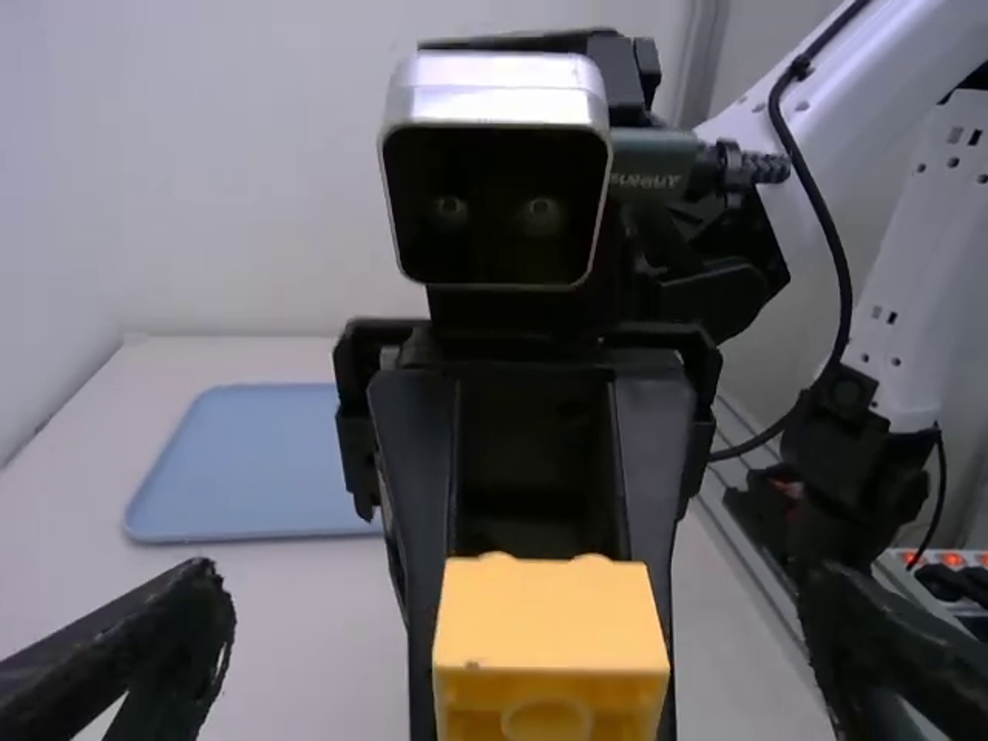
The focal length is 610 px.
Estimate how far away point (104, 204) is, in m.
0.773
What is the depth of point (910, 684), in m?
0.071
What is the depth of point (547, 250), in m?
0.123
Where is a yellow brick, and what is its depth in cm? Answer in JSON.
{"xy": [550, 647], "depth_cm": 8.2}
